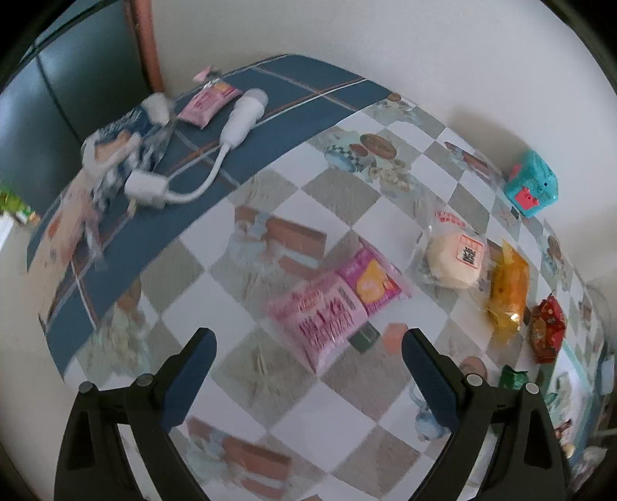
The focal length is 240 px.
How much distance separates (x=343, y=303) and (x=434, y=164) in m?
0.26

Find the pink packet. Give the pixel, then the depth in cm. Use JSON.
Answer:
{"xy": [334, 305], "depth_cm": 16.0}

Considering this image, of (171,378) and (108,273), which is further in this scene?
(108,273)

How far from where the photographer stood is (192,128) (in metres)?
0.27

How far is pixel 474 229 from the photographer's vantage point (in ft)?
0.80

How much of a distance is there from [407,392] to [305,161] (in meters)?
0.26

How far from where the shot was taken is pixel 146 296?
182 mm

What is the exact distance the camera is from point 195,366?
8.1 centimetres

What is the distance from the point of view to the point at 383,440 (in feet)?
0.51

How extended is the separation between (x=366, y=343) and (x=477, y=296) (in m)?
0.14

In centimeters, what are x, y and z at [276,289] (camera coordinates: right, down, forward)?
(-2.6, 2.1, 19.7)

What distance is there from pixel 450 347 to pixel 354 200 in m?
0.18

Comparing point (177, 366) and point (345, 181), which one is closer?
point (177, 366)

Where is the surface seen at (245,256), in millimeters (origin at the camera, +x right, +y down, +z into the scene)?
(-55, -8, 206)

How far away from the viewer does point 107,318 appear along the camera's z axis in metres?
0.17

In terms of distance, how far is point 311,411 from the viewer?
0.16 m

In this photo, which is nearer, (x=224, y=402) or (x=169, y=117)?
(x=224, y=402)

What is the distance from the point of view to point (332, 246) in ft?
0.71
